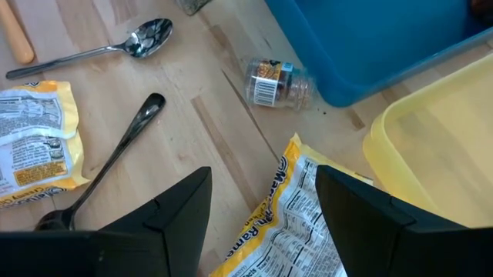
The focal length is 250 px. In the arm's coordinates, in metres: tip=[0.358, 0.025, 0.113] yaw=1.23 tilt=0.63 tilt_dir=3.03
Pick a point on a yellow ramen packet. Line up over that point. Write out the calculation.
Yellow ramen packet: pixel (285, 247)
Spot straight below the gripper: (277, 189)
Gap right in the picture ≈ 0.005 m
Gap up in the picture ≈ -0.040 m
Picture right, in the arm's axes = (cos(yaw), sin(yaw)) = (cos(1.23), sin(1.23)) = (0.334, 0.942)
Picture up, in the arm's axes = (-sin(yaw), cos(yaw)) = (-0.942, 0.334)
Move = gap right × picture right + gap up × picture up = 0.005 × (0.334, 0.942) + (-0.040) × (-0.942, 0.334) = (0.039, -0.009) m
New position = tip + move = (0.358, 0.025) + (0.039, -0.009) = (0.397, 0.016) m
Length of the move = √(0.039² + (-0.009)²) = 0.040 m
Lined up to begin with (within 0.02 m)? 0.040 ≥ 0.02, so no
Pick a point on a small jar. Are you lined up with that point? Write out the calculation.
Small jar: pixel (280, 85)
Spot straight below the gripper: (277, 189)
Gap right in the picture ≈ 0.005 m
Gap up in the picture ≈ 0.085 m
Picture right, in the arm's axes = (cos(yaw), sin(yaw)) = (cos(1.23), sin(1.23)) = (0.334, 0.942)
Picture up, in the arm's axes = (-sin(yaw), cos(yaw)) = (-0.942, 0.334)
Move = gap right × picture right + gap up × picture up = 0.005 × (0.334, 0.942) + 0.085 × (-0.942, 0.334) = (-0.078, 0.033) m
New position = tip + move = (0.358, 0.025) + (-0.078, 0.033) = (0.280, 0.058) m
Length of the move = √((-0.078)² + 0.033²) = 0.085 m
Lined up (within 0.02 m)? 0.085 ≥ 0.02, so no
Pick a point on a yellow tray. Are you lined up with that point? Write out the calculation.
Yellow tray: pixel (428, 141)
Spot straight below the gripper: (277, 189)
Gap right in the picture ≈ 0.136 m
Gap up in the picture ≈ 0.043 m
Picture right, in the arm's axes = (cos(yaw), sin(yaw)) = (cos(1.23), sin(1.23)) = (0.334, 0.942)
Picture up, in the arm's axes = (-sin(yaw), cos(yaw)) = (-0.942, 0.334)
Move = gap right × picture right + gap up × picture up = 0.136 × (0.334, 0.942) + 0.043 × (-0.942, 0.334) = (0.005, 0.142) m
New position = tip + move = (0.358, 0.025) + (0.005, 0.142) = (0.363, 0.167) m
Length of the move = √(0.005² + 0.142²) = 0.142 m
Lined up (within 0.02 m)? 0.142 ≥ 0.02, so no
